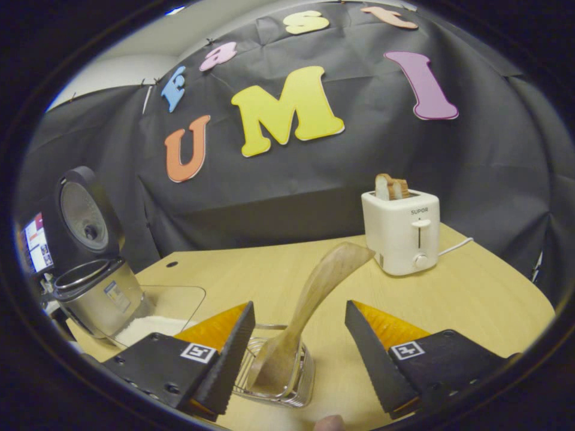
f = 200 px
A string stretched from the toaster near column 402, row 230 to the spot at pixel column 239, row 296 would measure 372 mm.
A string stretched from the spot at pixel column 398, row 217 to the table near column 453, row 299 would measure 200 mm.
A string stretched from the spot at pixel column 375, row 124 to the spot at pixel column 193, row 316 would measure 682 mm.
A string stretched from the spot at pixel column 241, row 105 to the spot at pixel column 462, row 224 would measure 887 mm.
The spot at pixel column 193, row 316 lies at roughly 318 mm from the camera.
Looking through the camera, the table near column 453, row 299 is about 208 mm away.
Along the camera's viewing axis, the toaster near column 402, row 230 is 319 mm out.
